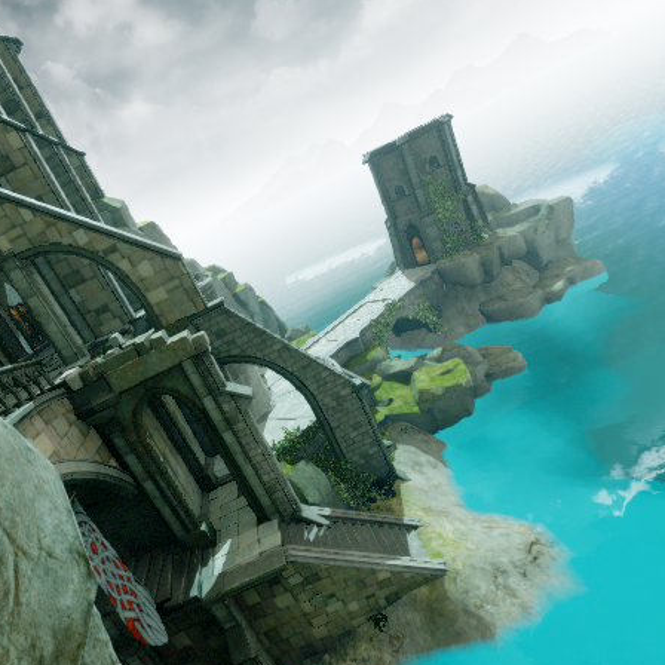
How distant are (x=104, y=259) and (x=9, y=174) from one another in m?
7.05

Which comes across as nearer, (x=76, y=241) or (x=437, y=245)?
(x=76, y=241)

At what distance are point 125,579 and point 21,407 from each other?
5.70m

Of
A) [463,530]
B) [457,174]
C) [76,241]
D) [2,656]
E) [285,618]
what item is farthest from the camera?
[457,174]

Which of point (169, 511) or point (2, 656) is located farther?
point (169, 511)

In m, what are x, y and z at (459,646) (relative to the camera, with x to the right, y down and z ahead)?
(4.22, 10.61, 15.71)

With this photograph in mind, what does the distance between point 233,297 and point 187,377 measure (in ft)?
69.0

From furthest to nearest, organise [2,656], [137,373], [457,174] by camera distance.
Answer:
[457,174], [137,373], [2,656]

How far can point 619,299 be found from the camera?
41144mm

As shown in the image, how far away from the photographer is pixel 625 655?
1432 centimetres

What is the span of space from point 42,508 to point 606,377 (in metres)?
36.3

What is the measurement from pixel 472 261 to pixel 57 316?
1161 inches

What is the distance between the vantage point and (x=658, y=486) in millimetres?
21647

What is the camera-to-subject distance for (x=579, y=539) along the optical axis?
60.2 ft

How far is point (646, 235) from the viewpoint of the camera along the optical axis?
204ft

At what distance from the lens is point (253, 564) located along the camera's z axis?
15326 millimetres

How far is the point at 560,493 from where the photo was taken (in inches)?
836

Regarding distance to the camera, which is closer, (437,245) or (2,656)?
(2,656)

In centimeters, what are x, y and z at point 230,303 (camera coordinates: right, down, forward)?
(-776, -207, 3529)

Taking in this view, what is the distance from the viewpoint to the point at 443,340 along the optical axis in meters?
38.0

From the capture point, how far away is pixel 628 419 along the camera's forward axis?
101 feet

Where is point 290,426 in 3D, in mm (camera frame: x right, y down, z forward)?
(-2250, 4890, 23897)

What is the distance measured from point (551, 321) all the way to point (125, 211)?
3107 centimetres
